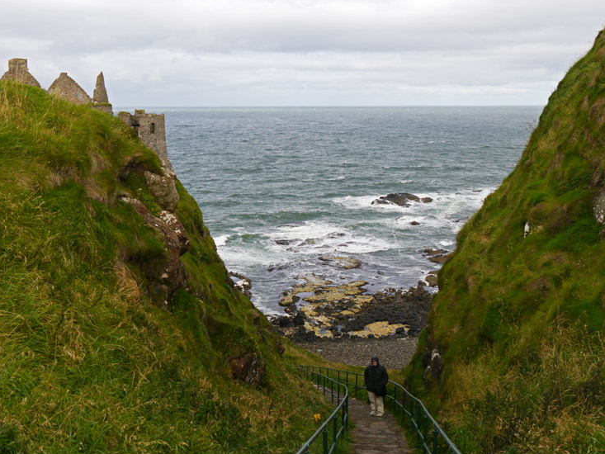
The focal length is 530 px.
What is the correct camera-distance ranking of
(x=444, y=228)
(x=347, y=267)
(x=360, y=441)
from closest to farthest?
(x=360, y=441) < (x=347, y=267) < (x=444, y=228)

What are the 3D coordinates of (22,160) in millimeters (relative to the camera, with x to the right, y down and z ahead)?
(-4848, -1150, 9074)

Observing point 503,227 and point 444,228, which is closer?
point 503,227

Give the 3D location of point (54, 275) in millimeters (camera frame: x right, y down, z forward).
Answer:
(-3646, 709, 7670)

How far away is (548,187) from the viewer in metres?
15.9

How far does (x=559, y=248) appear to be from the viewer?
44.4 ft

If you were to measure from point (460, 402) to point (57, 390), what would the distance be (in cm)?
938

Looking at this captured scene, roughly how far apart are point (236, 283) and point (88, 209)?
35678 millimetres

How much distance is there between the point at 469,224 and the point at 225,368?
14.0 meters

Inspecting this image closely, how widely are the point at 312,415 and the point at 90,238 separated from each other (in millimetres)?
7276

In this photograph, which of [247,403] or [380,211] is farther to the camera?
[380,211]

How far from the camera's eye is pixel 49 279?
755 cm

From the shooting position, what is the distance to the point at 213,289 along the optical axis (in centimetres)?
1497

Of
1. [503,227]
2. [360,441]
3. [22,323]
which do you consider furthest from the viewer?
[503,227]

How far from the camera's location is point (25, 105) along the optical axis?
10658mm

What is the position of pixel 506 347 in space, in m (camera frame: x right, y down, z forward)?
(4.78, 2.84, 12.44)

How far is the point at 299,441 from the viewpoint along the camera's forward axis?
9.08 meters

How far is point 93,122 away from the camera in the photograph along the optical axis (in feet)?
39.4

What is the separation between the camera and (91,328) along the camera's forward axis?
7.40 meters

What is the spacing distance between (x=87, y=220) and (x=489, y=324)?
1004 centimetres

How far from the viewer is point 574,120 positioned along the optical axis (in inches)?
655

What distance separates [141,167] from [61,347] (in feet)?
23.8

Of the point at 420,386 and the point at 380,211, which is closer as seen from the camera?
the point at 420,386
